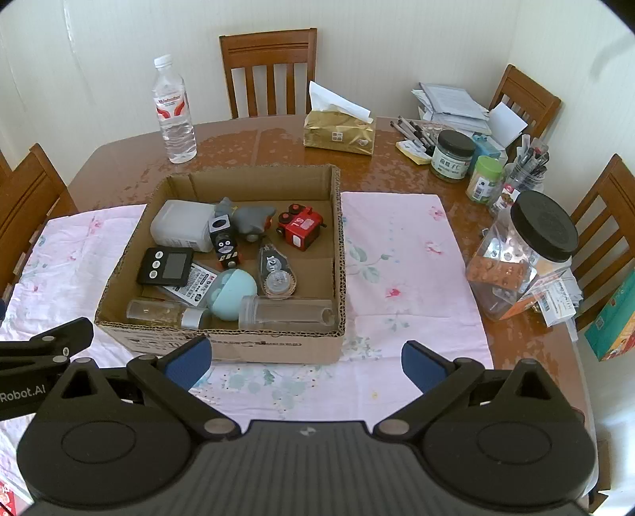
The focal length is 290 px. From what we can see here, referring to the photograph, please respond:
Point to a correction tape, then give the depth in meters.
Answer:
[274, 270], 0.330 meters

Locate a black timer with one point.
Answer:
(167, 267)

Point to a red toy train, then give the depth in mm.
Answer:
(302, 229), 350 mm

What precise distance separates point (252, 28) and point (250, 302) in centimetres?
117.7

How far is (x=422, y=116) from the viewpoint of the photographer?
1.056m

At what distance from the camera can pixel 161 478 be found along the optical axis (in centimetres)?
3.7

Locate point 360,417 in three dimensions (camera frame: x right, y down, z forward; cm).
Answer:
(5.3, 14.4, 26.5)

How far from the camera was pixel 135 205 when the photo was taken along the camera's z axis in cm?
44.2

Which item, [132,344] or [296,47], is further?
[296,47]

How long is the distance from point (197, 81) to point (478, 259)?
50.36 inches

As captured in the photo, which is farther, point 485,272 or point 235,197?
point 235,197

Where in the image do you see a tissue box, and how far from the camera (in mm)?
(339,133), 492 mm

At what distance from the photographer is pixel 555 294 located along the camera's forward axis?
0.292 m

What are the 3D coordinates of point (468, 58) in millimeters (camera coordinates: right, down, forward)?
(741, -986, 947)

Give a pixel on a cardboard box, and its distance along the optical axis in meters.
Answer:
(278,349), 0.258 meters

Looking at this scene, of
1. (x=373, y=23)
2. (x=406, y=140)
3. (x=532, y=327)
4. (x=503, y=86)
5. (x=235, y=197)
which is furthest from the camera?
(x=503, y=86)

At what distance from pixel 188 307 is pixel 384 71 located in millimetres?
1278

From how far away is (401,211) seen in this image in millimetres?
427

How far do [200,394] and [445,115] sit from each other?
3.757 ft

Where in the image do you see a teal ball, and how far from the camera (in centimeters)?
[232, 294], 30.1 centimeters

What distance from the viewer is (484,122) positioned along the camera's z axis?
901 millimetres

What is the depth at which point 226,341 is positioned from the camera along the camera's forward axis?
24.6cm

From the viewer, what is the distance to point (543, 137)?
0.805 meters
